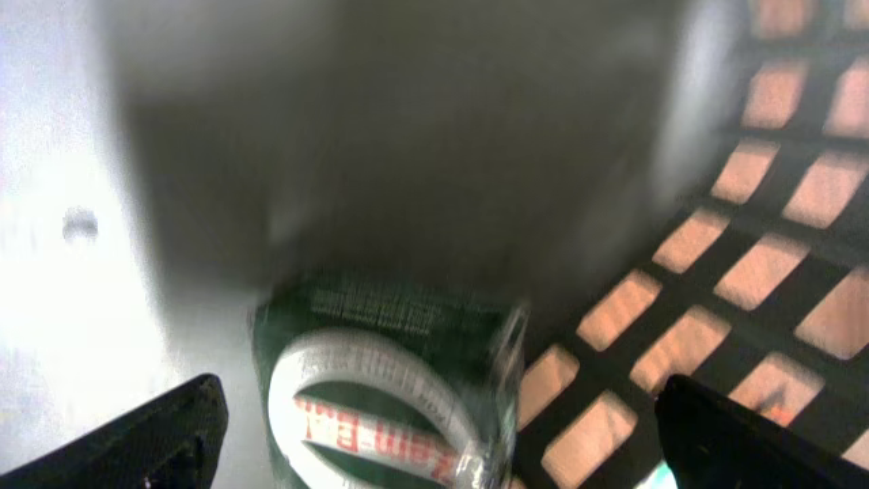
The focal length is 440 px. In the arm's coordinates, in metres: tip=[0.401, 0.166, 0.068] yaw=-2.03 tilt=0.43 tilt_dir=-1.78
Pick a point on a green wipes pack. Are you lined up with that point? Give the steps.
Green wipes pack: pixel (387, 357)
Going straight down, the gripper lands at: (433, 401)
Gap right in the picture: about -0.008 m
Gap up in the picture: about 0.009 m
Picture right, in the arm's axes = (cos(yaw), sin(yaw)) = (cos(-2.03), sin(-2.03)) = (-0.443, -0.896)
Picture up, in the arm's axes = (-sin(yaw), cos(yaw)) = (0.896, -0.443)
Move = gap right * picture right + gap up * picture up = -0.008 * (-0.443, -0.896) + 0.009 * (0.896, -0.443) = (0.012, 0.003) m
Target = tip + move = (0.401, 0.166) + (0.012, 0.003) = (0.413, 0.169) m
Length of the move = sqrt(0.012^2 + 0.003^2) = 0.012 m
Lined up (within 0.02 m)? 0.012 < 0.02, so yes
